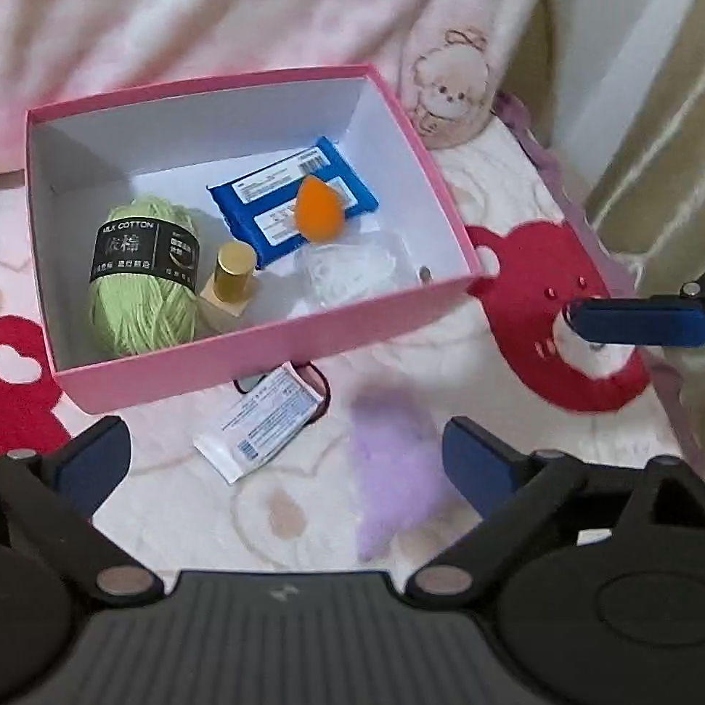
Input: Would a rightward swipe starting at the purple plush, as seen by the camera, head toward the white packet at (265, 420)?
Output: no
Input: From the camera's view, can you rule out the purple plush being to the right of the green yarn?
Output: no
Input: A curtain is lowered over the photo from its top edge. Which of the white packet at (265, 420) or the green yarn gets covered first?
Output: the green yarn
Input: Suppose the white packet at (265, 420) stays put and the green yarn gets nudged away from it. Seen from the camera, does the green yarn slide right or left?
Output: left
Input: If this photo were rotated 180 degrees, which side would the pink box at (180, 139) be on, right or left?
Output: right
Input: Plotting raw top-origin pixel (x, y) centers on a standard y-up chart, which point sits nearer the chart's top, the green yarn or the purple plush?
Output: the purple plush
